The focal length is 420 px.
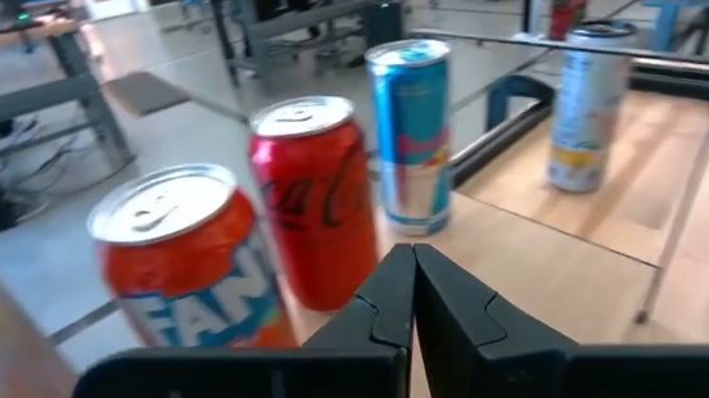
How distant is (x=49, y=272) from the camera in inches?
72.71

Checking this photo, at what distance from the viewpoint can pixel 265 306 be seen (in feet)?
0.616

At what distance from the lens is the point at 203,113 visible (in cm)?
326.5

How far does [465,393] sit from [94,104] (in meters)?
3.143

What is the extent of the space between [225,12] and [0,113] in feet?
7.548

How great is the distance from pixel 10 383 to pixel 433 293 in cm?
16.0

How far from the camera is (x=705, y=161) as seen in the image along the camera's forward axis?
430 millimetres

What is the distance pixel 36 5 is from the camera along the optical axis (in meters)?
2.563

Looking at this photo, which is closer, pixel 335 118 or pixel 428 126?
pixel 335 118

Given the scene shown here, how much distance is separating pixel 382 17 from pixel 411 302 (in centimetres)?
370.2

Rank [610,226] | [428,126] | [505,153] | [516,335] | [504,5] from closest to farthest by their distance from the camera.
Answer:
[516,335] < [428,126] < [610,226] < [505,153] < [504,5]

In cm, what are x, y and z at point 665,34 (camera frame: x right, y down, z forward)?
(109.5, -58.0, 138.1)

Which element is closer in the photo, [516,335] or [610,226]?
[516,335]

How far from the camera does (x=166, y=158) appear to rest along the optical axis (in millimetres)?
2689

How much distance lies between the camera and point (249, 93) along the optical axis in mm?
3522

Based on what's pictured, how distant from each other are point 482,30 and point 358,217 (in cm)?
443.8

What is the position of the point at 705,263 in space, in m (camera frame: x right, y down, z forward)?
(0.280, 0.052, 0.315)

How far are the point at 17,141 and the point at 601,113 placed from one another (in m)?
3.271

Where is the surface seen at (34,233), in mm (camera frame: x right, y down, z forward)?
(-1583, 168, 2131)

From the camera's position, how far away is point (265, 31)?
3.425 metres

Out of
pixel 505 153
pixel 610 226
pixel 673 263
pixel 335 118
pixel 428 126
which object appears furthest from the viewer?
pixel 505 153

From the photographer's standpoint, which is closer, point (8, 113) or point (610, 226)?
point (610, 226)

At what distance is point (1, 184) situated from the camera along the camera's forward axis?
8.242 feet
